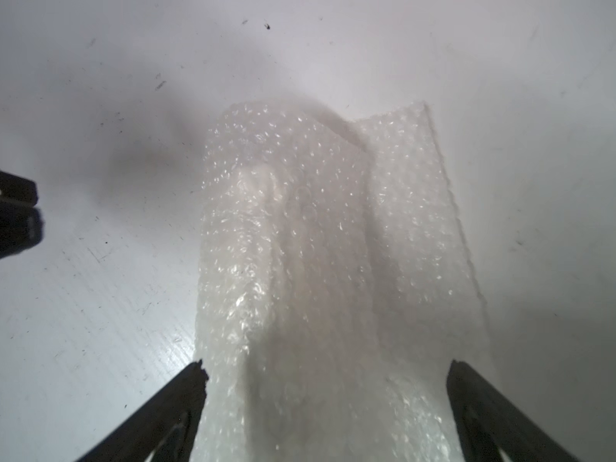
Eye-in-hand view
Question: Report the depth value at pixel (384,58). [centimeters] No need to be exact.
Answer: 21 centimeters

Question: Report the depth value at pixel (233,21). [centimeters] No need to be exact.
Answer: 25 centimeters

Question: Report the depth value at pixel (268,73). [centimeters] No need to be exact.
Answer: 23 centimeters

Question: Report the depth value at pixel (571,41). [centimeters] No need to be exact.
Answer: 19 centimeters

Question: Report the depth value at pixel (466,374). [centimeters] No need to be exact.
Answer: 8 centimeters

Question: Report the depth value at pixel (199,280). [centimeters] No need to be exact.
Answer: 19 centimeters

